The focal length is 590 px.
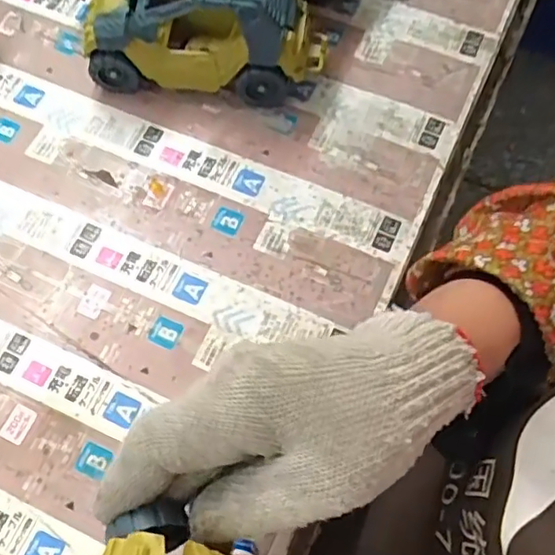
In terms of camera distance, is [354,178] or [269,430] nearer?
[269,430]

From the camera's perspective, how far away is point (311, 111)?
1.565 feet

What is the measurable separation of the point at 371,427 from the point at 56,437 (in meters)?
0.214

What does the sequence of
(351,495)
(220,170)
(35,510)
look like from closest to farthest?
1. (351,495)
2. (35,510)
3. (220,170)

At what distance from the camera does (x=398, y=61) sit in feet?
1.634

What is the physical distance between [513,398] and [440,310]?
57mm

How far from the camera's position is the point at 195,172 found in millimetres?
447

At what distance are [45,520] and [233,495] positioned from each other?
157 millimetres

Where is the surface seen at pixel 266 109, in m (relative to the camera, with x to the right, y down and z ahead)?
(-0.011, -0.125, 0.471)

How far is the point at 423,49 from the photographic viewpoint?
1.636 feet

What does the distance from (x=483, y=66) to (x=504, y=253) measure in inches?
9.77

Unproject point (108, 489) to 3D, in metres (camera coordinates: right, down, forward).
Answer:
(-0.074, 0.093, 0.242)

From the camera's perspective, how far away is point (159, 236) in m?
0.423

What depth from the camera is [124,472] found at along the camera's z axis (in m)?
0.237

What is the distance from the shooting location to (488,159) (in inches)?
48.94

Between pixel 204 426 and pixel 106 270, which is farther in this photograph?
pixel 106 270

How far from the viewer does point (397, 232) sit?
0.437 m

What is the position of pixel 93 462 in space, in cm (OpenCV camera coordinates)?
(-11.4, 11.5, 34.5)

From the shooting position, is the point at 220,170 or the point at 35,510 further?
the point at 220,170

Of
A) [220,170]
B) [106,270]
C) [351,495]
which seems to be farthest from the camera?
[220,170]

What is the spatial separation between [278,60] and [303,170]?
0.076 metres

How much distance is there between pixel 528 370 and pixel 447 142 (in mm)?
227

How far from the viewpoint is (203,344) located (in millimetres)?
387
